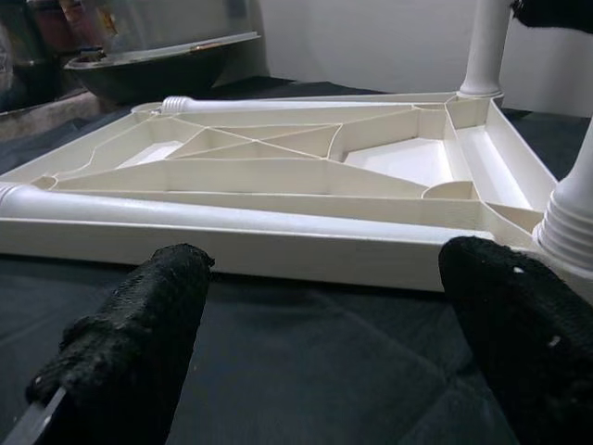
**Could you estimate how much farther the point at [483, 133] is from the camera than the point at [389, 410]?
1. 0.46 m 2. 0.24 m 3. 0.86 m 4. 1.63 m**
2. 0.24 m

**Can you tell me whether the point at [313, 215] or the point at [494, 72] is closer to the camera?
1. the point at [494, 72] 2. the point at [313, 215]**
2. the point at [313, 215]

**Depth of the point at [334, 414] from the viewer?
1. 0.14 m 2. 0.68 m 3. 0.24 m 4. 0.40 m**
1. 0.14 m

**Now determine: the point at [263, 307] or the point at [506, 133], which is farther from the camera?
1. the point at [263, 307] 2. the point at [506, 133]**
2. the point at [506, 133]

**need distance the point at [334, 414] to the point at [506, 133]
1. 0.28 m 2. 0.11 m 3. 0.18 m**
1. 0.28 m

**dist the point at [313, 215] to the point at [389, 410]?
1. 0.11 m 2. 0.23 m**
1. 0.11 m

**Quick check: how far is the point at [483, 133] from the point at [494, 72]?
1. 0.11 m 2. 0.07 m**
1. 0.11 m

